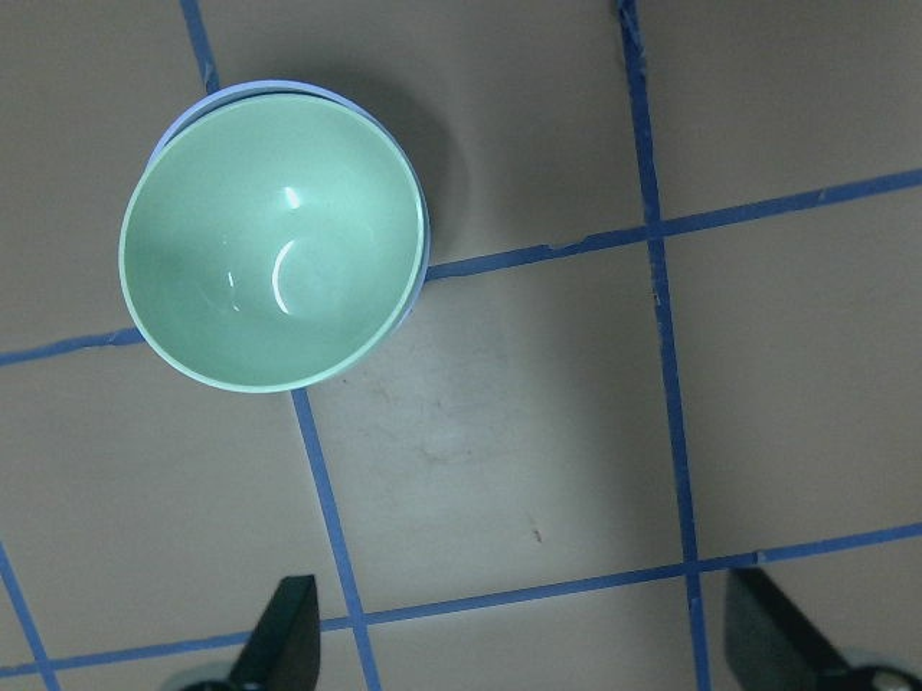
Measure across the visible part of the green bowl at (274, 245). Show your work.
Actual span ≈ 15.2 cm
Opposite edges: (120, 242), (427, 242)
Span in pixels = 427 − 120 = 307 px
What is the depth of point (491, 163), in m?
0.400
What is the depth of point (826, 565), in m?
0.468
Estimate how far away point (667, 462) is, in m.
0.449
